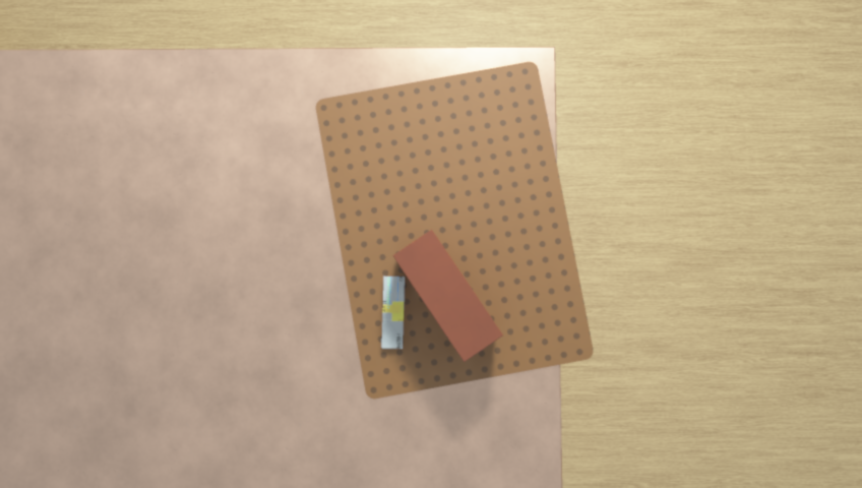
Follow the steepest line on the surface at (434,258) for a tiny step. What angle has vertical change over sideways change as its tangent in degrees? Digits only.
0
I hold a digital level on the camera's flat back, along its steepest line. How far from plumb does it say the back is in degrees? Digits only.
87
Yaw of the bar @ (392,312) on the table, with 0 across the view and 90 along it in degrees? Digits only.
88
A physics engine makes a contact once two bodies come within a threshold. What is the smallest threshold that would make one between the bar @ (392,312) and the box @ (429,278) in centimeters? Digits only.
0.5
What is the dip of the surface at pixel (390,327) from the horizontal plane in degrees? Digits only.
0
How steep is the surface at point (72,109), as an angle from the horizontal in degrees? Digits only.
0
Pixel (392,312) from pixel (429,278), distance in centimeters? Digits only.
10.7
